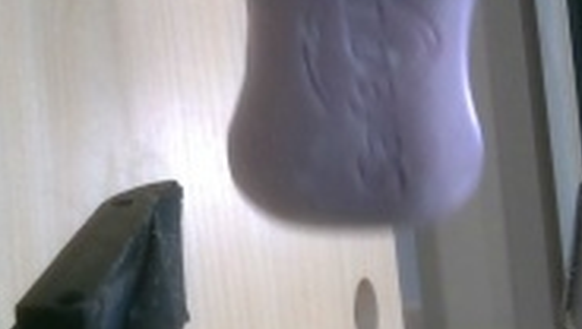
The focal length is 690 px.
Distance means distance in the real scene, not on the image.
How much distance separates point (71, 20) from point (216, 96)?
101mm

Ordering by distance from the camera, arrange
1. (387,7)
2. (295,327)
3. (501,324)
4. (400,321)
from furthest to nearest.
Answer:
(501,324) > (400,321) > (295,327) > (387,7)

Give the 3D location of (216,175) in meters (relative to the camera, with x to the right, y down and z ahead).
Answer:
(-0.036, 0.005, 0.334)

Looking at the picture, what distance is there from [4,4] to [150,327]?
6.79 inches

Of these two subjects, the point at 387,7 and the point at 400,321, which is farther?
the point at 400,321

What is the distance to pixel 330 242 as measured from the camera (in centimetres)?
45.9

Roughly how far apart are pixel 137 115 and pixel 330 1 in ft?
0.60

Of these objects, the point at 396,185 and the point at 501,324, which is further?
the point at 501,324

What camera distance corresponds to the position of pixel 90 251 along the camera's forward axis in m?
0.08

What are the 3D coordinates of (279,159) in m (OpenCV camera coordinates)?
(-0.002, -0.001, 0.122)

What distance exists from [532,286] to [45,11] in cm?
204.9

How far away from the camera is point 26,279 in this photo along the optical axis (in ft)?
0.72

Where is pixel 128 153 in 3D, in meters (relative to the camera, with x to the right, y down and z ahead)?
(-0.064, -0.004, 0.274)

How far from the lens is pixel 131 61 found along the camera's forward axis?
0.28 metres

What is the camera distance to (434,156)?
12.1cm

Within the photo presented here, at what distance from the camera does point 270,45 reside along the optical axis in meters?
0.12

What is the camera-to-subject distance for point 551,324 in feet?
6.73

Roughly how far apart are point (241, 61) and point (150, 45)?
0.08m

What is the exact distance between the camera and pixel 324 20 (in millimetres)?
112

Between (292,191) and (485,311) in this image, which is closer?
(292,191)

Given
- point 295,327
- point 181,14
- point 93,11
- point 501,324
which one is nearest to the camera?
point 93,11

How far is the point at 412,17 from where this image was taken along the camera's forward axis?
0.11 meters

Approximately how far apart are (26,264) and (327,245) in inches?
10.15
